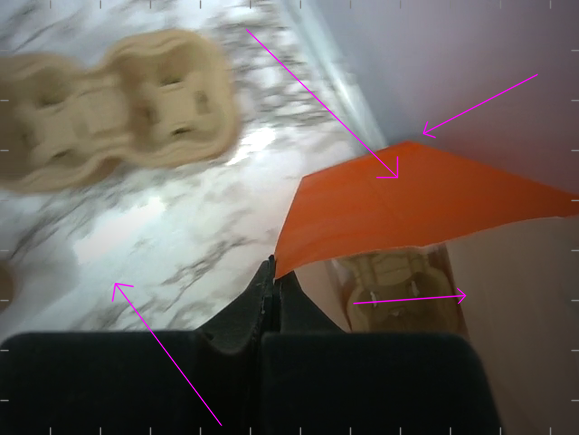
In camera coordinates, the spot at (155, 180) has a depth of 37.4 cm.
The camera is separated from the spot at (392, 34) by 29.2 cm.
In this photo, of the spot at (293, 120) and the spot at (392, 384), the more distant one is the spot at (293, 120).
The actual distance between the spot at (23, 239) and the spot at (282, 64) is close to 32.7 cm.
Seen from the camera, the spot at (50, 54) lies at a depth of 27.6 cm.
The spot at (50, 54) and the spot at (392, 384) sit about 34.6 cm from each other.
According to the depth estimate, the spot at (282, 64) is 37.2 cm from the camera.
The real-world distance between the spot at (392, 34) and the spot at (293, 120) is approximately 12.9 cm.
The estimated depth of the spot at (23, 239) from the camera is 36.8 cm.
